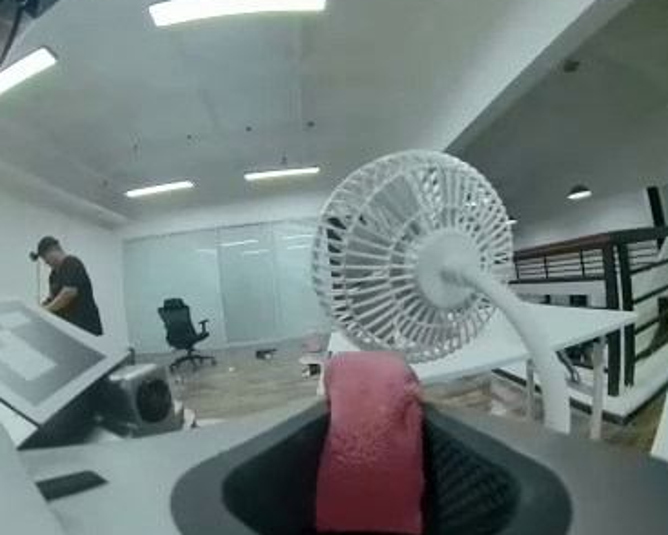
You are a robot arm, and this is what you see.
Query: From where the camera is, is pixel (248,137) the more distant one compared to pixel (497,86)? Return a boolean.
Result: true
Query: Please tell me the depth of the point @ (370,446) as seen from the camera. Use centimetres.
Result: roughly 8 centimeters
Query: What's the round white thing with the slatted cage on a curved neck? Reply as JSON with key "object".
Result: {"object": "fan"}
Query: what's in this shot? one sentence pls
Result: A wrist or gripper camera view of an office-like room, with a reddish-pink textured piece in front, a desk-style appliance behind it, an office chair, and a person in dark clothes at the left.
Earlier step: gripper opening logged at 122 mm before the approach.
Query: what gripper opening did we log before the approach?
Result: 122 mm
